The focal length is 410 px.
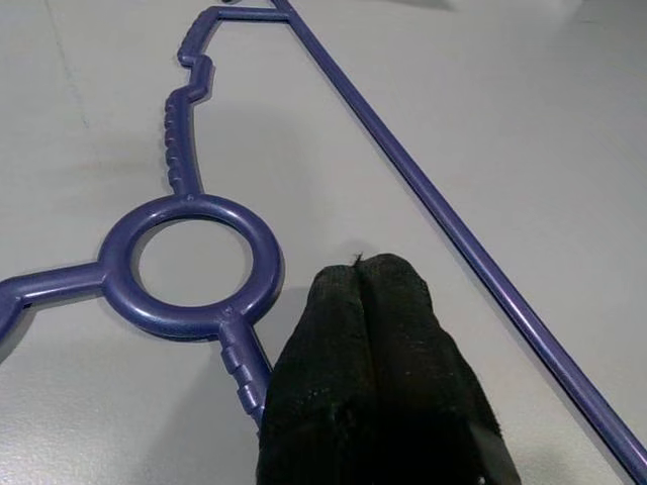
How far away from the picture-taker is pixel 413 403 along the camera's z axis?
0.057 m

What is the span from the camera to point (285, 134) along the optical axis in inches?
5.94

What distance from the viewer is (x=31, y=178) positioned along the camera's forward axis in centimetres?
11.8

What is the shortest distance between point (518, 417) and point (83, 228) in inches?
4.84

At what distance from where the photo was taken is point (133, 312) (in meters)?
0.096

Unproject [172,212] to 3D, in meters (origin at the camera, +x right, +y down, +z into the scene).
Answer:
(-0.043, -0.007, 0.117)

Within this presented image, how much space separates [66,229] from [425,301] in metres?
0.095

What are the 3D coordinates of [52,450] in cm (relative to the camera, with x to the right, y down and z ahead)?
(-5.2, 4.1, 7.9)

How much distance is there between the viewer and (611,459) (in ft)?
0.322

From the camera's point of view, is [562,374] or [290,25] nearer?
[562,374]

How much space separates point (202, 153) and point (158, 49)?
69 mm

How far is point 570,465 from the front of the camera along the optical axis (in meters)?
0.095

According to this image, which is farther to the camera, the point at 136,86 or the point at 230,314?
the point at 136,86

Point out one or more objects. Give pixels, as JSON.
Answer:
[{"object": "ring", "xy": [265, 267]}]

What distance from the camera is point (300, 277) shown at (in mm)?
113

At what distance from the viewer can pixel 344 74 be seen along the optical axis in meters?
0.187

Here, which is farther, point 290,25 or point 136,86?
point 290,25

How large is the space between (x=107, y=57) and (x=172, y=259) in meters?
0.105
